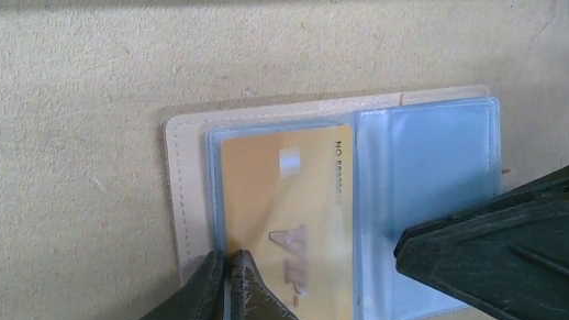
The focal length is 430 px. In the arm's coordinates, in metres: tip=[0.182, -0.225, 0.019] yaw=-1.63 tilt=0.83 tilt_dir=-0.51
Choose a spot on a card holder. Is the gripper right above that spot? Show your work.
Card holder: at (426, 160)
Where the gripper would land: (219, 254)
Offset right in the image ≈ 0.088 m
Offset up in the image ≈ 0.033 m
Image right, in the arm's axes = (cos(yaw), sin(yaw)) = (cos(-1.63), sin(-1.63)) = (-0.059, -0.998)
Image up, in the arm's axes = (-sin(yaw), cos(yaw)) = (0.998, -0.059)
Move = offset right × image right + offset up × image up = 0.088 × (-0.059, -0.998) + 0.033 × (0.998, -0.059) = (0.028, -0.090) m
New position = tip + move = (0.182, -0.225) + (0.028, -0.090) = (0.210, -0.315) m
Length of the move = √(0.028² + (-0.090)²) = 0.094 m
Lined up (within 0.02 m)? 0.094 ≥ 0.02, so no
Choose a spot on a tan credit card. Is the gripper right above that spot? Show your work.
Tan credit card: at (287, 179)
Where the gripper would land: (219, 254)
Offset right in the image ≈ 0.023 m
Offset up in the image ≈ 0.026 m
Image right, in the arm's axes = (cos(yaw), sin(yaw)) = (cos(-1.63), sin(-1.63)) = (-0.059, -0.998)
Image up, in the arm's axes = (-sin(yaw), cos(yaw)) = (0.998, -0.059)
Move = offset right × image right + offset up × image up = 0.023 × (-0.059, -0.998) + 0.026 × (0.998, -0.059) = (0.025, -0.024) m
New position = tip + move = (0.182, -0.225) + (0.025, -0.024) = (0.207, -0.249) m
Length of the move = √(0.025² + (-0.024)²) = 0.035 m
Lined up (within 0.02 m)? 0.035 ≥ 0.02, so no
